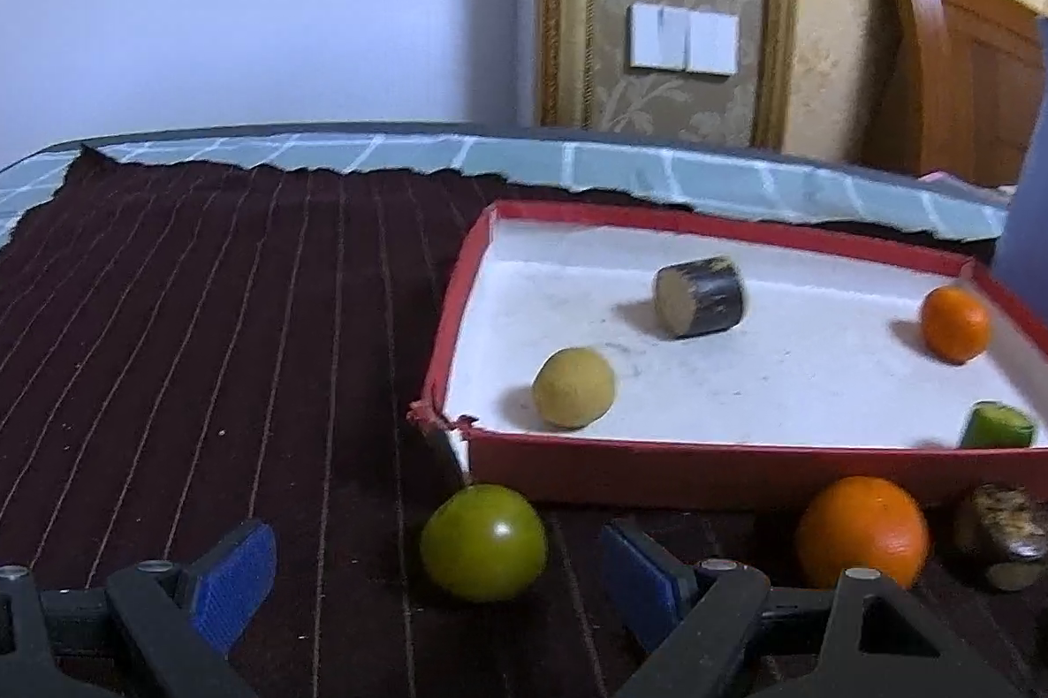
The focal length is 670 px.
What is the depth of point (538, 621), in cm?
17.4
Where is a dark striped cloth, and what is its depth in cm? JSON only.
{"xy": [136, 359], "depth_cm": 28.8}
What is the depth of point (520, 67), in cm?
86.8
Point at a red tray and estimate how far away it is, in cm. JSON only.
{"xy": [710, 466], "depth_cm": 18.5}
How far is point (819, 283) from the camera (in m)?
0.335
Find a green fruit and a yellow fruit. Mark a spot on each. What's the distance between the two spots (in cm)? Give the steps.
Green fruit: at (482, 542), depth ≈ 16.9 cm
Yellow fruit: at (573, 387), depth ≈ 22.4 cm
Offset across the image ≈ 5.2 cm
Depth offset = 22.4 − 16.9 = 5.5 cm
Distance = √(offset across the image² + depth offset²) = √(5.2² + 5.5²) = 7.6 cm
